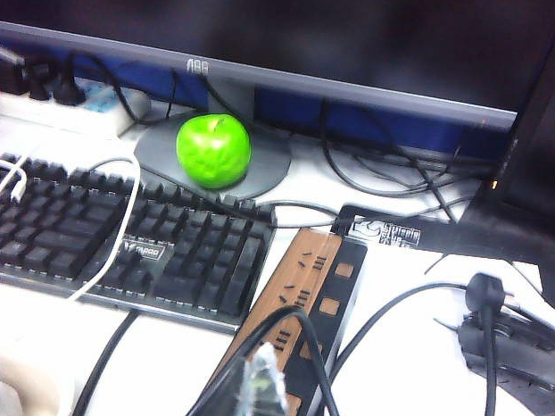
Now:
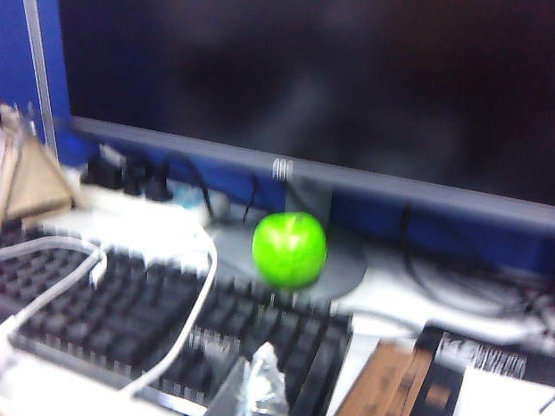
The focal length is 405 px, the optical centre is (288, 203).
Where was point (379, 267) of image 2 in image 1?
[302, 159]
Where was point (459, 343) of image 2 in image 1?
[368, 223]
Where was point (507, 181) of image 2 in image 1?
[410, 79]
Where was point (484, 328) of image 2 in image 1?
[389, 207]
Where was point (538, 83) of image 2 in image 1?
out of view
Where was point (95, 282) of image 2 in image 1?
[18, 202]
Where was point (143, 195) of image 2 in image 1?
[52, 100]
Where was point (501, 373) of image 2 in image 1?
[400, 245]
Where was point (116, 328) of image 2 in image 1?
[49, 245]
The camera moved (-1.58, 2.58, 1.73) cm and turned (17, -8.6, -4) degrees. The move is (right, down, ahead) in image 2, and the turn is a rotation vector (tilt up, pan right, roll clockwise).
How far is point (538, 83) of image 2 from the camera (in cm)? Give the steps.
In image 1: out of view, so can't triangulate
Estimated depth ≈ 31.8 cm
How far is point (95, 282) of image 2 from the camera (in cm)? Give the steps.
In image 1: (18, 202)
Lens distortion: small
Without the rotation = (18, 202) rotated by (-17, 8.6, 4) degrees = (87, 304)
Disparity in y = 304 − 282 = 22 px
Pixels from centre = 304 − 203 = 101 px
Depth = (focal length × move down − pixels from centre × move ahead) / disparity = (405 × 2.58 − 101 × 1.73) / 22 = (1044.9 − 174.73) / 22 = 870.17 / 22 = 39.6 cm
